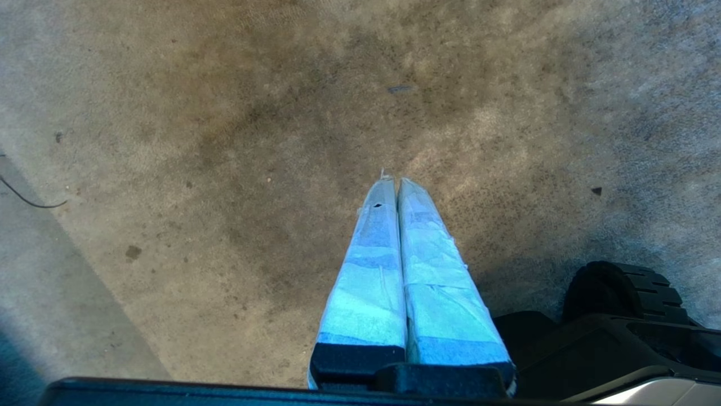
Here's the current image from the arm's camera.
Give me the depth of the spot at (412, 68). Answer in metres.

0.435 metres.

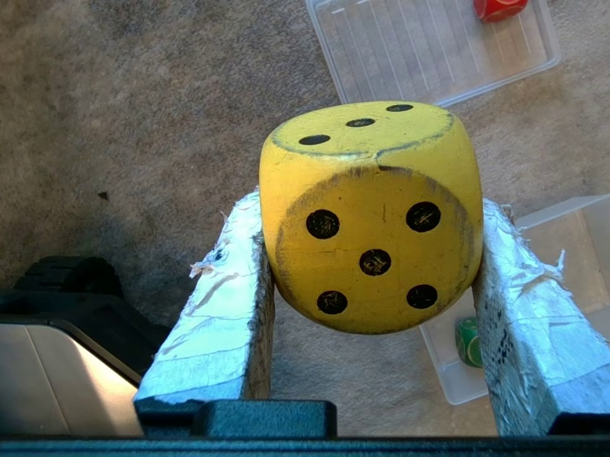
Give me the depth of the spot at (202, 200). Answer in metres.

0.550 metres.

